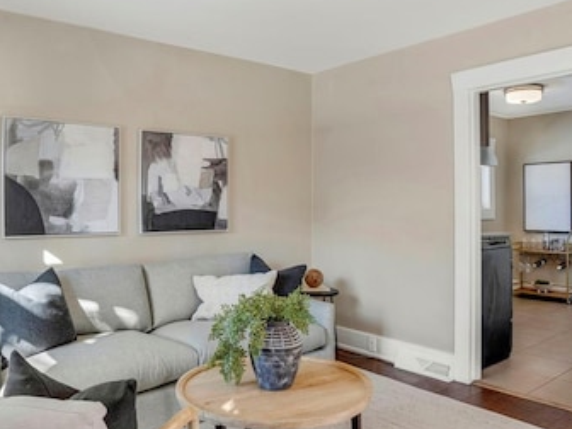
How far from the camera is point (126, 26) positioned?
11.4 ft

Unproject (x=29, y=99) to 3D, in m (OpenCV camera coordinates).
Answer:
(-1.67, -0.75, 3.24)

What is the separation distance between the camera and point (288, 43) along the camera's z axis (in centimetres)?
393

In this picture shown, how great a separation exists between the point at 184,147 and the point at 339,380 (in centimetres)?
231

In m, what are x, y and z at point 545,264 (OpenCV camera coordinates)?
(3.49, 0.67, 7.05)

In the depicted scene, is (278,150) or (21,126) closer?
(21,126)

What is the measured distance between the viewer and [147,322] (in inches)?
131

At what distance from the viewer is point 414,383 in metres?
3.66

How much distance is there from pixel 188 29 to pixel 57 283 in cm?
194

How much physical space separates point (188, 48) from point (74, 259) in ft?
6.01

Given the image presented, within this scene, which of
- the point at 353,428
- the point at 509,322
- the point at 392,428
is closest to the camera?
the point at 353,428

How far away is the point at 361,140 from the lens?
4400 mm

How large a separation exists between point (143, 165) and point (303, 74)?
1.87 metres

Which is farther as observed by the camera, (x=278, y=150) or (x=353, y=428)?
(x=278, y=150)

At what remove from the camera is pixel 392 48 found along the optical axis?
409 centimetres

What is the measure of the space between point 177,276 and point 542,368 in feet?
9.28

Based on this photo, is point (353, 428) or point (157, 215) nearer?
point (353, 428)

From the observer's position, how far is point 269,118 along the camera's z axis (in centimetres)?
453

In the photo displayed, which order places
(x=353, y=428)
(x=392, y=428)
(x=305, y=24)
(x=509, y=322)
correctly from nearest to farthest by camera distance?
(x=353, y=428)
(x=392, y=428)
(x=305, y=24)
(x=509, y=322)

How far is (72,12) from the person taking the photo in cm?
321

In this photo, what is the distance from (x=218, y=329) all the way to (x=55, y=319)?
1082 mm

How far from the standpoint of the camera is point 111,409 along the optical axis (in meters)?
1.33

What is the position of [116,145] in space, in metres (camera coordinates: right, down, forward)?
(-1.21, -0.50, 3.59)
